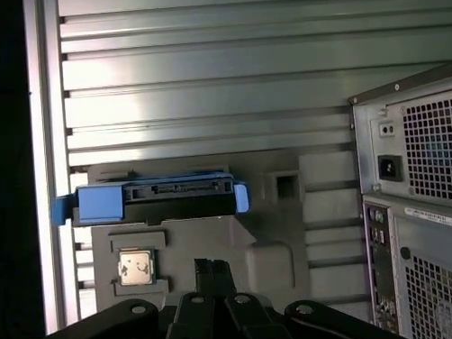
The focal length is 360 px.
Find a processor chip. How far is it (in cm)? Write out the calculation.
Pixel: (136, 261)
Endpoints: (118, 267), (153, 267)
Size in the image = 153 - 118 = 35 px
Real size ≈ 3.4 cm
Distance = focal length · real size / size in the image = 360 · 3.4 / 35 = 35.0 cm
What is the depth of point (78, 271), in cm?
36.6
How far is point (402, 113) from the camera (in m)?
0.309
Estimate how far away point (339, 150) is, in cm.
37.6
